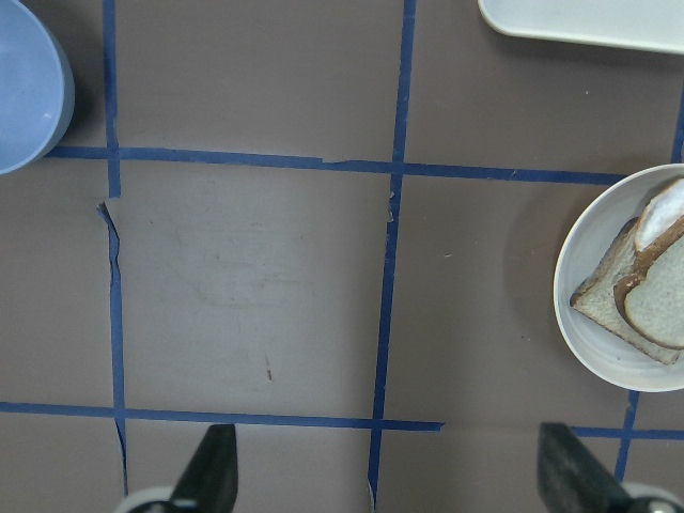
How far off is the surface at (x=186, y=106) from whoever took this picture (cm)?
Judging by eye, the surface at (x=186, y=106) is 41.1 centimetres from the camera.

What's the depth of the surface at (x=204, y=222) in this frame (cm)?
From where the picture was taken, the surface at (x=204, y=222) is about 43.0 centimetres away.

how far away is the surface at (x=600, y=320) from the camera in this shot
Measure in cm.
The camera is separated from the surface at (x=600, y=320) by 43.6 centimetres.

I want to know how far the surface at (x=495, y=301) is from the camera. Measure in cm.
The depth of the surface at (x=495, y=301) is 45.0 centimetres.

